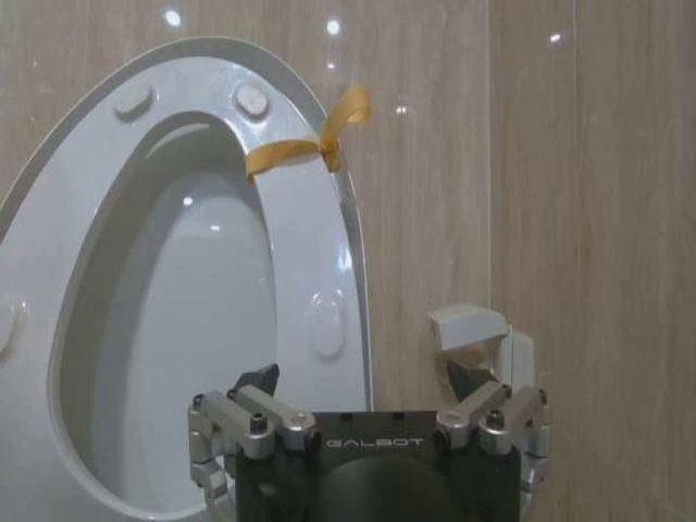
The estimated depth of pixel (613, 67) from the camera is 43.5 cm.
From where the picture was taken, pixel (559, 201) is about 54.0 cm away.
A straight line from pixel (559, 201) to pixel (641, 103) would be 15.8 cm long.
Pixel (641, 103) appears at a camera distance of 39.6 cm.
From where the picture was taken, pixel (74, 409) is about 32.5 cm away.
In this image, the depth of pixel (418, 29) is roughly 71.5 cm.
